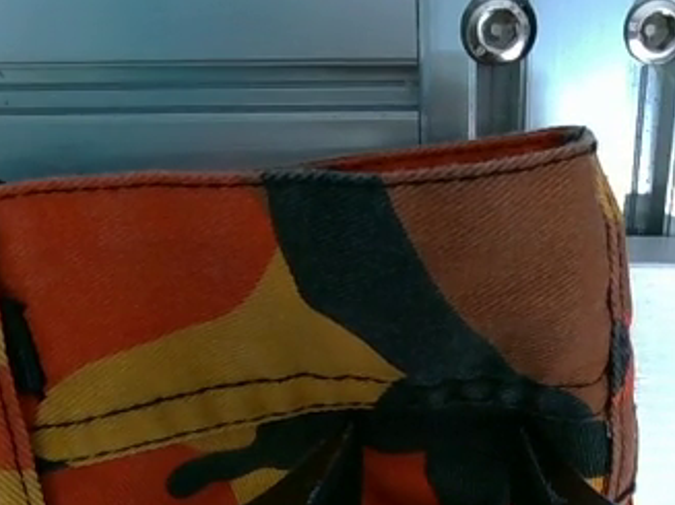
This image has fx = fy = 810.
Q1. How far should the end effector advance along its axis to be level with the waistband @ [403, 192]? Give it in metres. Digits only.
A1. 0.013

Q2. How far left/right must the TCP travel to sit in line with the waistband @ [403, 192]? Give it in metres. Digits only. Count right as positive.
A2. -0.004

